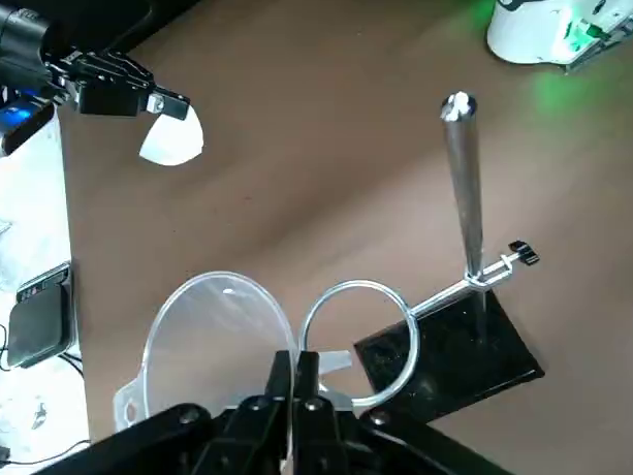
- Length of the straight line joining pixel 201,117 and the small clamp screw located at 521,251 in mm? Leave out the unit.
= 796
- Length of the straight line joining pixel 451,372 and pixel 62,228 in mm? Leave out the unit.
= 893
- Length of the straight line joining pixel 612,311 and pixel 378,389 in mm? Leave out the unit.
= 309
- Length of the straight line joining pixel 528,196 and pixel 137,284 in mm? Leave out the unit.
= 702
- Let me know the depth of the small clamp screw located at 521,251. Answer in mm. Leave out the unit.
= 240
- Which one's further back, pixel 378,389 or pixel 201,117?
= pixel 201,117
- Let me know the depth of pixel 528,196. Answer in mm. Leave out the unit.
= 570
